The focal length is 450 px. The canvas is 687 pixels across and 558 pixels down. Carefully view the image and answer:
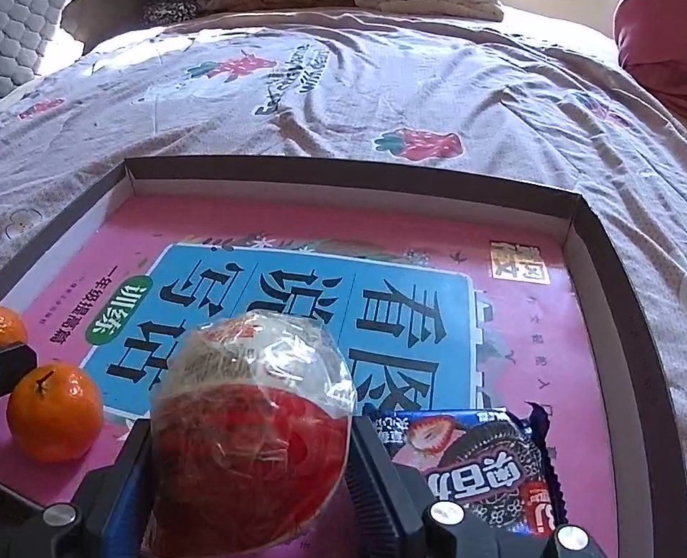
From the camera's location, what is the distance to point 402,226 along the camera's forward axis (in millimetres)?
254

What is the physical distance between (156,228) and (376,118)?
0.223 meters

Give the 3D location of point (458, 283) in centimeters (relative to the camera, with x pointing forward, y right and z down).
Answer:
(21.7, 5.8, 0.2)

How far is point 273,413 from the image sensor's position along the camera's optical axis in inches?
3.60

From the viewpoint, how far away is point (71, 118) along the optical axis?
1.378ft

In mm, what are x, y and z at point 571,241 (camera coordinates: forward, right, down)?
(239, 137, -24)

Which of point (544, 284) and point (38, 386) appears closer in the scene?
point (38, 386)

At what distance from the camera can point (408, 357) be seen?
0.181 meters

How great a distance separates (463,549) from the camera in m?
0.064

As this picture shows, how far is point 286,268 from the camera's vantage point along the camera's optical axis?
0.223 metres

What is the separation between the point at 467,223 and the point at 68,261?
0.789ft

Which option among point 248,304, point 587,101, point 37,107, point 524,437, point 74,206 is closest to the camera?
point 524,437

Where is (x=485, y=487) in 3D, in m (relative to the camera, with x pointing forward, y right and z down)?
(0.110, 0.042, 0.056)

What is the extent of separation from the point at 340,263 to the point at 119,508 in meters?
0.172

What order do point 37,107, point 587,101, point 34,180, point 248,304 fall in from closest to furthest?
point 248,304 < point 34,180 < point 587,101 < point 37,107

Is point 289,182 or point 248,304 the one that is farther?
point 289,182

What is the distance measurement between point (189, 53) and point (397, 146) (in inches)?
16.38

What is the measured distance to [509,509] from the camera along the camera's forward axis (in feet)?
0.338

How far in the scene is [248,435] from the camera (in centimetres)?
8.8

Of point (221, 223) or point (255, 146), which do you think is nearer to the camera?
point (221, 223)

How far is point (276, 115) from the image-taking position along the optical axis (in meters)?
0.378

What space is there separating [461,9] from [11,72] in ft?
3.413

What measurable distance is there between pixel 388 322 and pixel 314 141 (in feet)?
0.655
